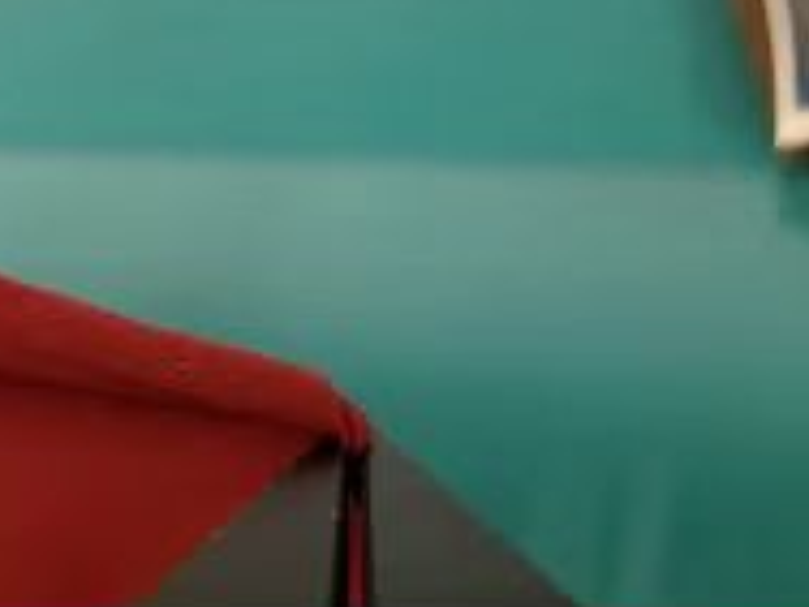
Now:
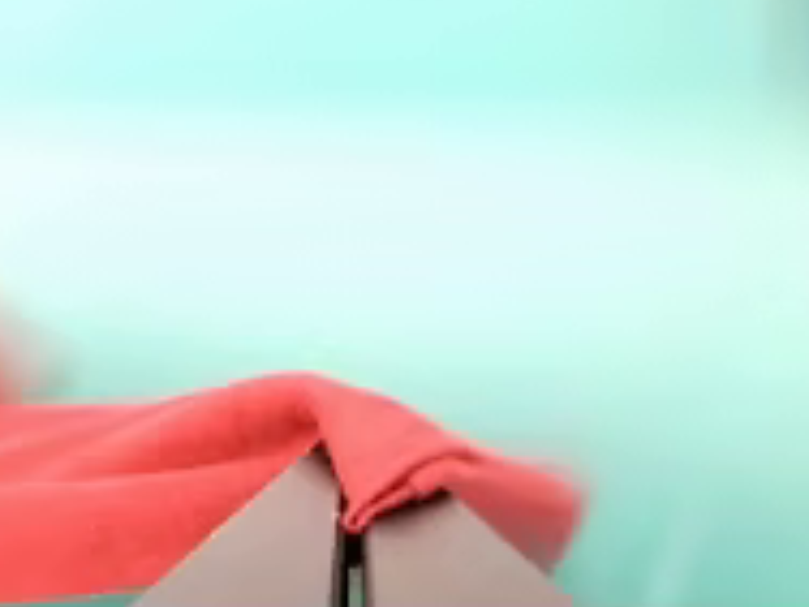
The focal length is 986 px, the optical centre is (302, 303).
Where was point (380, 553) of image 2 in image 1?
moved
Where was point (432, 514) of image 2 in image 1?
on the gripper
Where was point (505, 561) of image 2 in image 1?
on the gripper
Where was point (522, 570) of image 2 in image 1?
on the gripper
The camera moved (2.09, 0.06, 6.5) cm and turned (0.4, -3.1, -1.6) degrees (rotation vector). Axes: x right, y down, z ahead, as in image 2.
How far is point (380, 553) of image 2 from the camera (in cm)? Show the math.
Same point in image 1: it moved, so can't triangulate
Estimated depth ≈ 12.6 cm
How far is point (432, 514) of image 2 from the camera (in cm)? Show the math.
Same point in image 1: it moves with the camera, so can't triangulate
Estimated depth ≈ 13.5 cm
